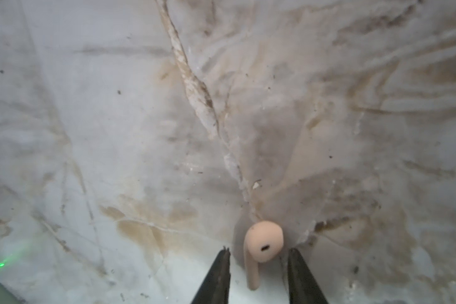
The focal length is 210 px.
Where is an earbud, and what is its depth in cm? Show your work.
Location: (264, 238)
Edges: (246, 270), (275, 223)
Apparent span = √((275 - 246)² + (270 - 223)²) = 55 px
Real span ≈ 2.7 cm
Distance from the camera = focal length · real span / apparent span = 210 · 2.7 / 55 = 10.3 cm
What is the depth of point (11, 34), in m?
0.12
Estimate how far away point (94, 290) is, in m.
0.13
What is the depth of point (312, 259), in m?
0.10
